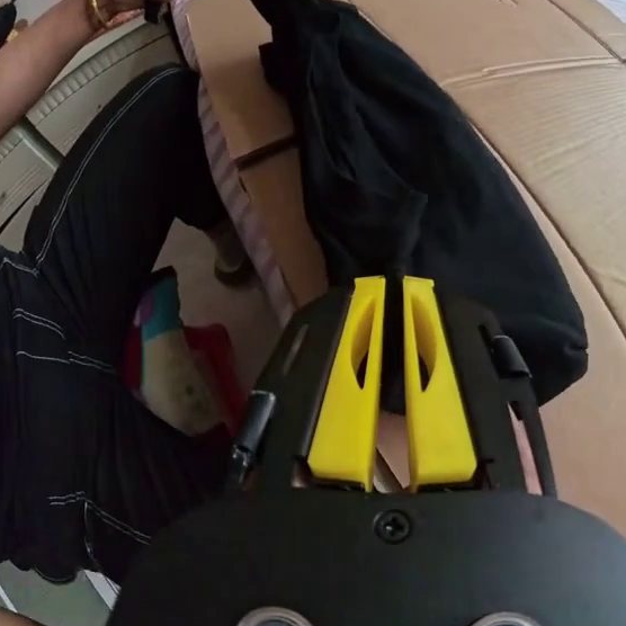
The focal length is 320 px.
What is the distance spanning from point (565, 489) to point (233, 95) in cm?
61.2

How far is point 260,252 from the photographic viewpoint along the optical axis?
351 mm

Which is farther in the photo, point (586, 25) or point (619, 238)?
point (586, 25)

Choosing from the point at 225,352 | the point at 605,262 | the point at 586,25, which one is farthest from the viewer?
the point at 225,352

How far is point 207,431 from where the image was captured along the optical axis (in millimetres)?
565

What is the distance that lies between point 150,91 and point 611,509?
0.846m

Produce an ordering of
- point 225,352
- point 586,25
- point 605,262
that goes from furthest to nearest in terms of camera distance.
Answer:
point 225,352 → point 586,25 → point 605,262

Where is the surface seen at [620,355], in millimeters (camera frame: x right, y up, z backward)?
(322, -56, -229)

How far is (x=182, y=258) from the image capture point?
1.150 m

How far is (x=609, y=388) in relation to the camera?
0.741 feet

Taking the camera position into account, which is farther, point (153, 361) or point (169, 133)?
point (153, 361)

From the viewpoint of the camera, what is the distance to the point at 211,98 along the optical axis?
1.234 feet

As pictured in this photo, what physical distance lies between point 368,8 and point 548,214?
47.9cm

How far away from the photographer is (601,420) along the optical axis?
0.727 feet

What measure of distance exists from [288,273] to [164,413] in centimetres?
41.2

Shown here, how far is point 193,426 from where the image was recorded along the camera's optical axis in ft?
1.826

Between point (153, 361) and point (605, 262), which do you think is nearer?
point (605, 262)

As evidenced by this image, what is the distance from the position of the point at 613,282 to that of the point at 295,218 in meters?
0.367

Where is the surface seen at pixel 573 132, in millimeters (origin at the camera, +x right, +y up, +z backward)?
(353, 254, -290)

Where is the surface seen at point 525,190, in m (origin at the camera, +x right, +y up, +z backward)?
(0.237, 0.139, -0.284)

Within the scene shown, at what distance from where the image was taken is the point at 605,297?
245mm

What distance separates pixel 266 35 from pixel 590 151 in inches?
21.11

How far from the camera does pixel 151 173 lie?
1.548 ft
